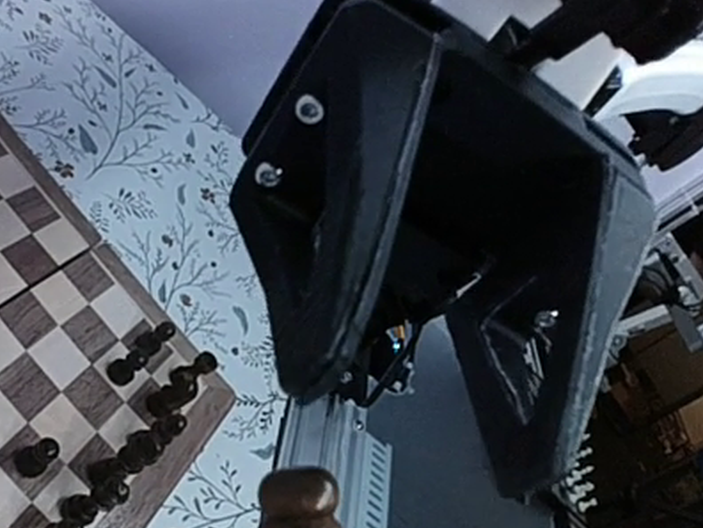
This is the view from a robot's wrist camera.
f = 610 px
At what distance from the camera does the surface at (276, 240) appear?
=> Around 5.1 in
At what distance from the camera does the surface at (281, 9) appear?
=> Around 25.4 in
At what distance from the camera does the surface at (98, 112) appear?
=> Around 19.8 in
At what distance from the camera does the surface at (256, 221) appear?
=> Around 5.4 in
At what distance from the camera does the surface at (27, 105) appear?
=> Around 17.0 in
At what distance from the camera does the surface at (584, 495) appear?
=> Around 34.5 in
